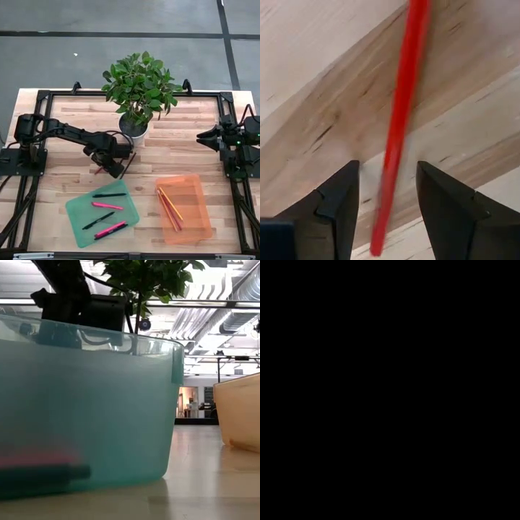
The gripper-frame move from the fingertips to the red pencil at (x=402, y=108) is 0.3 centimeters right, 3.1 centimeters up and 0.3 centimeters back.
